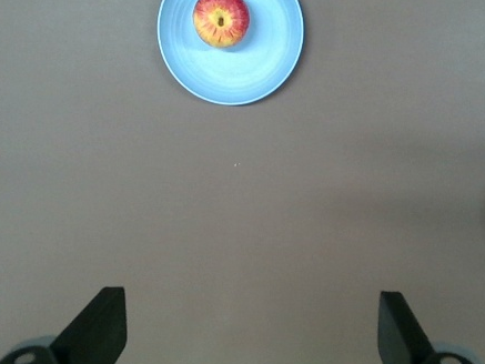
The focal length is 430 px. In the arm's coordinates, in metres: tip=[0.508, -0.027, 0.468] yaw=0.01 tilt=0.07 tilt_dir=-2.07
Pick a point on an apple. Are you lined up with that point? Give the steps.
Apple: at (221, 14)
Going straight down, the gripper lands at: (283, 148)
Gap right in the picture ~ -0.074 m
Gap up in the picture ~ 0.180 m
Picture right, in the arm's axes = (cos(yaw), sin(yaw)) = (cos(0.01), sin(0.01)) = (1.000, 0.010)
Picture up, in the arm's axes = (-sin(yaw), cos(yaw)) = (-0.010, 1.000)
Move = gap right * picture right + gap up * picture up = -0.074 * (1.000, 0.010) + 0.180 * (-0.010, 1.000) = (-0.076, 0.179) m
New position = tip + move = (0.508, -0.027) + (-0.076, 0.179) = (0.432, 0.152) m
Length of the move = sqrt((-0.076)**2 + 0.179**2) = 0.194 m
Lined up (within 0.02 m)? 0.194 >= 0.02, so no
